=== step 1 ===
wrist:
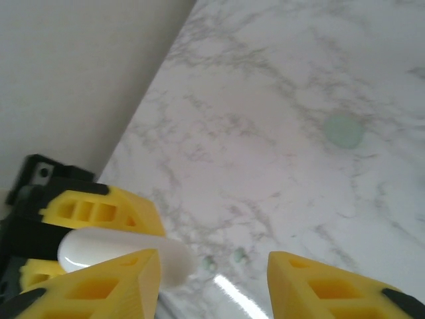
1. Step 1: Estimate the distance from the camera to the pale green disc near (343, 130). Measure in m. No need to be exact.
around 0.41 m
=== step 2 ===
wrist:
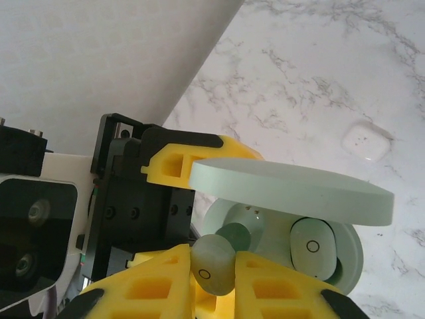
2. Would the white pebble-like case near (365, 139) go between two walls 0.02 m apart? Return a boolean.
false
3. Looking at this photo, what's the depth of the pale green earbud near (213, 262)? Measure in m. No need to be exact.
around 0.08 m
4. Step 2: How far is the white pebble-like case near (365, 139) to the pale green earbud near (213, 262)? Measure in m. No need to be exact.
around 0.36 m
